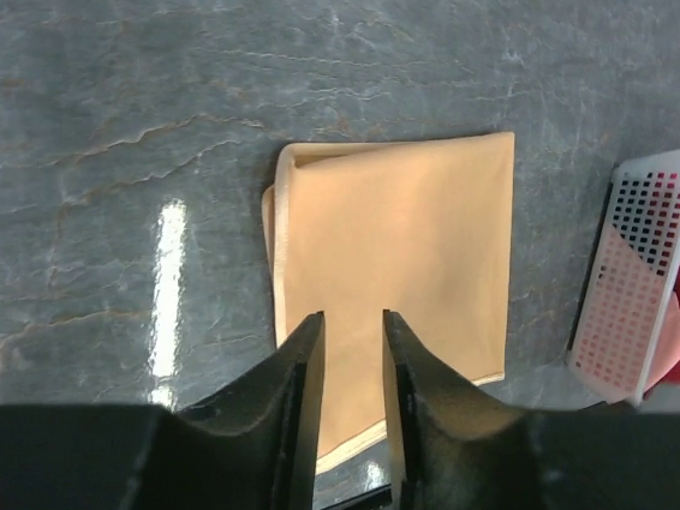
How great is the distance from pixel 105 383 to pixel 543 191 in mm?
431

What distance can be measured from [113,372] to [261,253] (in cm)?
10.9

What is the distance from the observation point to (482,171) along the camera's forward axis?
411mm

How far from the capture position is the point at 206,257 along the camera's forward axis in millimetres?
285

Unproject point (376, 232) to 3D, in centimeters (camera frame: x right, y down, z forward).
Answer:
(2.8, -1.7, 35.8)

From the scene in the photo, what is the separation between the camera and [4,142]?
21.8 centimetres

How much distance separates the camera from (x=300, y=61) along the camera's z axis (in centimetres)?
29.4

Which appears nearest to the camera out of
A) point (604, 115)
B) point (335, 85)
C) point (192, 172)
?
point (192, 172)

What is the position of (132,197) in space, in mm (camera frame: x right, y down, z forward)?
(-110, -31, 254)

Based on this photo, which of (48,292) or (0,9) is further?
(48,292)

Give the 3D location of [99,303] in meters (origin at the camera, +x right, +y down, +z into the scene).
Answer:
(-0.129, 0.026, 0.255)

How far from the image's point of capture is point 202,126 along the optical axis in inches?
10.53

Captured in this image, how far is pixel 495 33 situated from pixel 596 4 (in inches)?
6.61

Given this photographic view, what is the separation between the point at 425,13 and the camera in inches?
13.50

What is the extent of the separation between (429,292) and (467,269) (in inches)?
2.07

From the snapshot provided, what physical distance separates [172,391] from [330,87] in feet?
0.72

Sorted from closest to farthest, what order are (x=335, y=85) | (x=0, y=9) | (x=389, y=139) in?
(x=0, y=9), (x=335, y=85), (x=389, y=139)

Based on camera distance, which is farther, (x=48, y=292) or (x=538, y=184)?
(x=538, y=184)

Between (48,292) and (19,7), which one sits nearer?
(19,7)

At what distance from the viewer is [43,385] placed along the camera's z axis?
24.8cm

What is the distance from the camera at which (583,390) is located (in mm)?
656

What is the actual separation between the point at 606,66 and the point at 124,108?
1.630 ft

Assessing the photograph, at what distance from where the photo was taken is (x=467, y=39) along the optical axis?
1.224 ft
